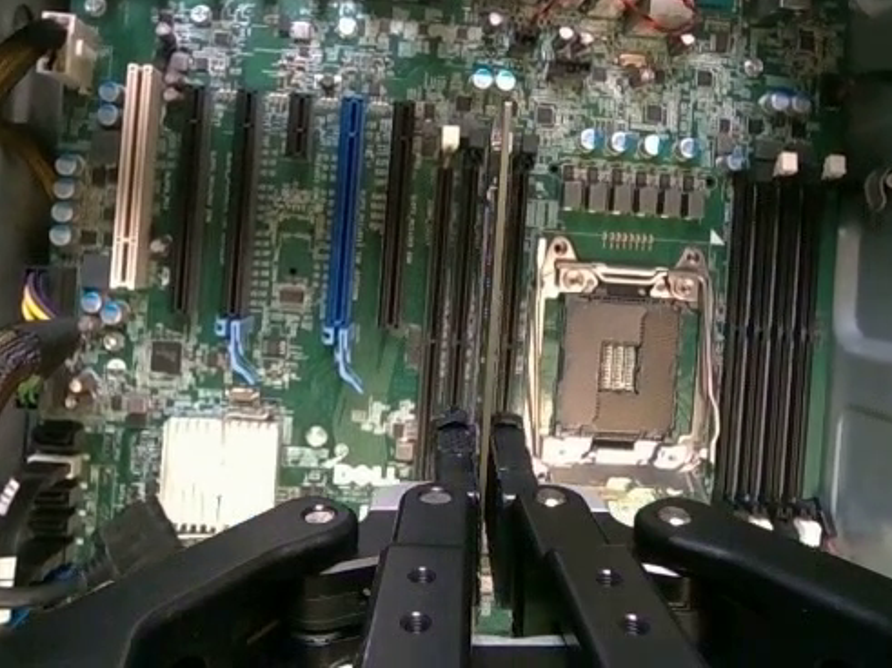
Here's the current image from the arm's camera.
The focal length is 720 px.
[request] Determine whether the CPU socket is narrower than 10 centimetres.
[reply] yep
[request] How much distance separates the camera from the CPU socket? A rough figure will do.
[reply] approx. 29 centimetres
